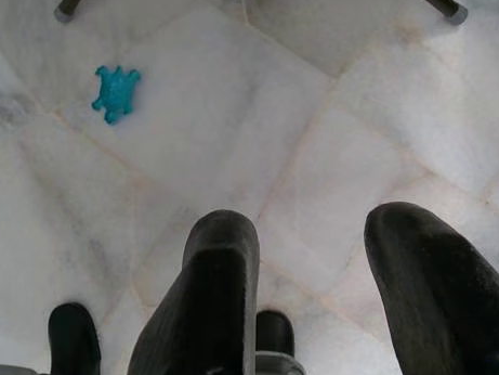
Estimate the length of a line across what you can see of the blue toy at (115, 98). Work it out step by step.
Physical size ≈ 9.0 cm
Endpoints: (112, 123), (119, 66)
Size in pixels = √((119 - 112)² + (123 - 66)²) = 57 px
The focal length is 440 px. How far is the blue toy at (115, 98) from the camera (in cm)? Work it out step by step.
Depth = focal length · physical size / size in pixels = 440 · 9.0 / 57 = 69.5 cm
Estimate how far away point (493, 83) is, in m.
0.65
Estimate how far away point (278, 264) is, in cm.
64.6
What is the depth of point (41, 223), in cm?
68.1
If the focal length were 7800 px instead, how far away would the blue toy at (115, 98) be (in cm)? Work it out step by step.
Depth = focal length · physical size / size in pixels = 7800 · 9.0 / 57 = 1231.6 cm
